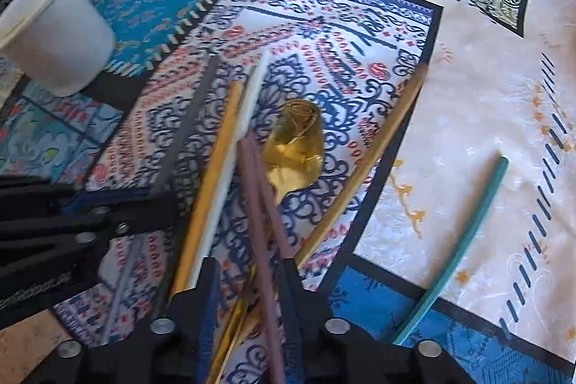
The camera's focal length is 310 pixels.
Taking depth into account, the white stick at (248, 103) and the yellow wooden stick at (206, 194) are 5 centimeters apart.
